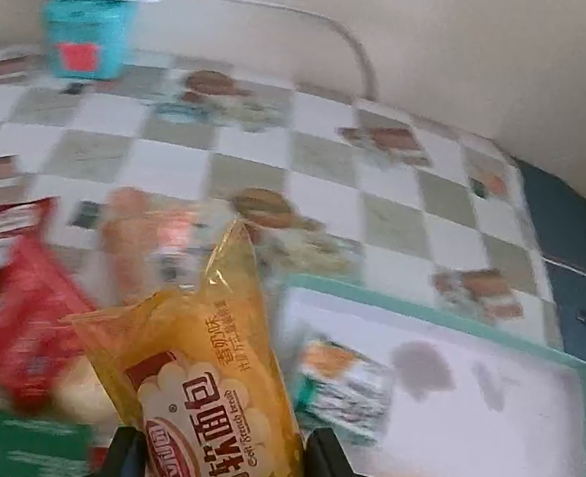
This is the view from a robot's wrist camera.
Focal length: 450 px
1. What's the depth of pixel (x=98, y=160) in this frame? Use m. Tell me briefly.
Seen from the camera, pixel (x=98, y=160) lies at a depth of 0.336 meters.
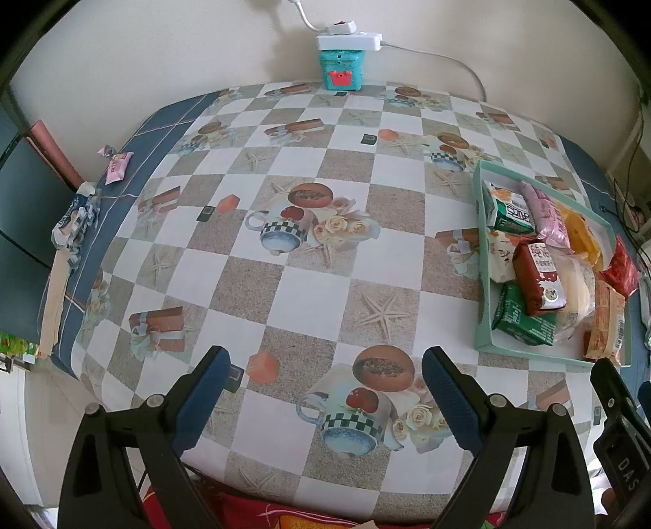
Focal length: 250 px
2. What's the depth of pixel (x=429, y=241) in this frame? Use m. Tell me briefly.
Seen from the camera, pixel (x=429, y=241) lies at a depth of 0.237 meters.
